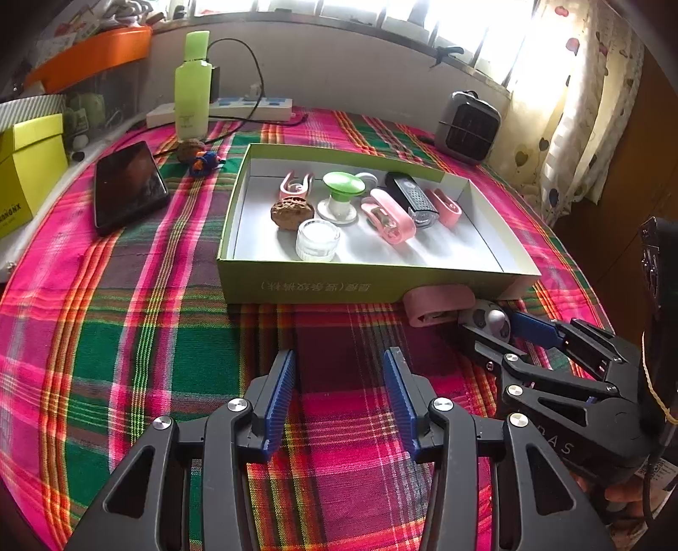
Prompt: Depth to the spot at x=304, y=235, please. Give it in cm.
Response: 15.9 centimetres

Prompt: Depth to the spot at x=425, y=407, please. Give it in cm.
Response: 7.5 centimetres

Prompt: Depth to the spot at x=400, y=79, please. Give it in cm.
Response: 45.9 centimetres

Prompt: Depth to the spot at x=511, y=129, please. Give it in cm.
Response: 53.2 centimetres

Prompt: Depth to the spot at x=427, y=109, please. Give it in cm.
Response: 52.7 centimetres

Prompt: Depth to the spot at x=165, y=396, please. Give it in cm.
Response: 10.0 centimetres

